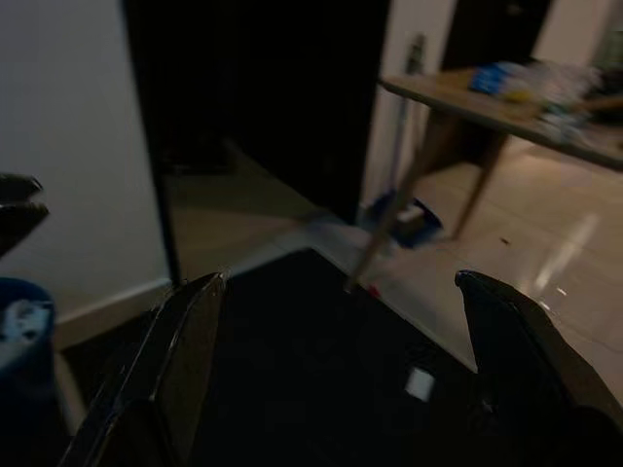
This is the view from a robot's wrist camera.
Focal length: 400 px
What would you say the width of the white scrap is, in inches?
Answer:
about 2.5 in
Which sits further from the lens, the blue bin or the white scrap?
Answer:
the white scrap
